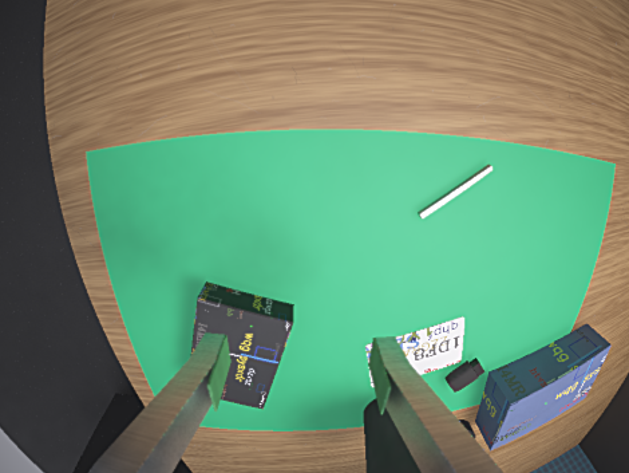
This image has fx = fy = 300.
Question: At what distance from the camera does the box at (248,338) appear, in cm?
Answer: 18.5 cm

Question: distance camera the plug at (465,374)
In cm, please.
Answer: 22.8 cm

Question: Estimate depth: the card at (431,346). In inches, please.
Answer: 8.9 in

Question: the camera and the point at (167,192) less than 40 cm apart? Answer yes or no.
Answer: Yes

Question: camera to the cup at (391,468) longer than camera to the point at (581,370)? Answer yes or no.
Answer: No

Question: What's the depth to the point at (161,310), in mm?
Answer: 201 mm

